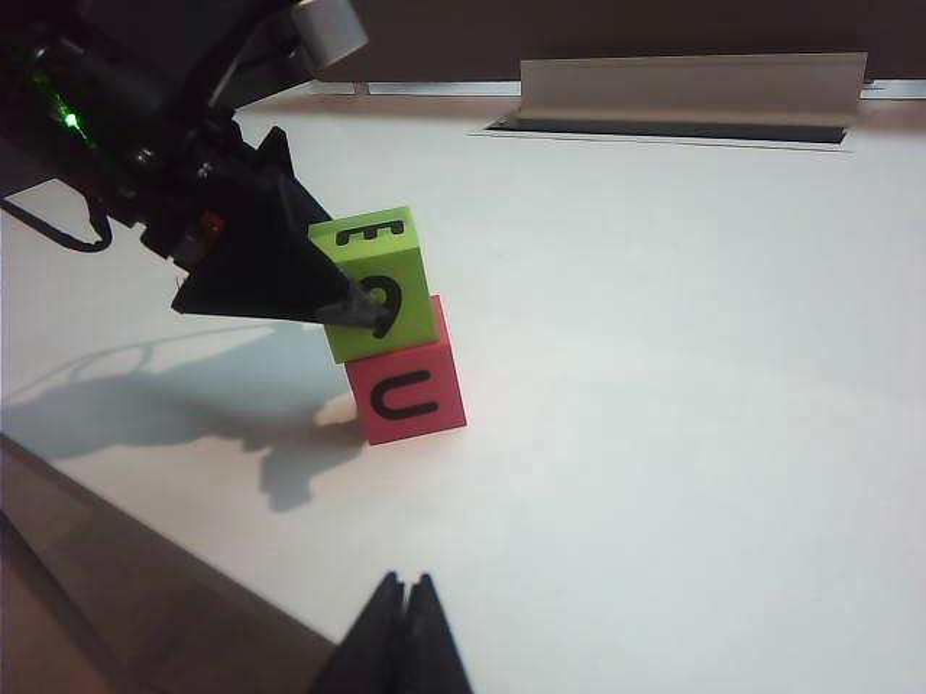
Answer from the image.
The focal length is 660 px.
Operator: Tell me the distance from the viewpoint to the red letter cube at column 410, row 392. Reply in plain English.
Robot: It's 12.7 in away.
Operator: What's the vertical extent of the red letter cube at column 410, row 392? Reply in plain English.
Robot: Its top is 1.8 in up.
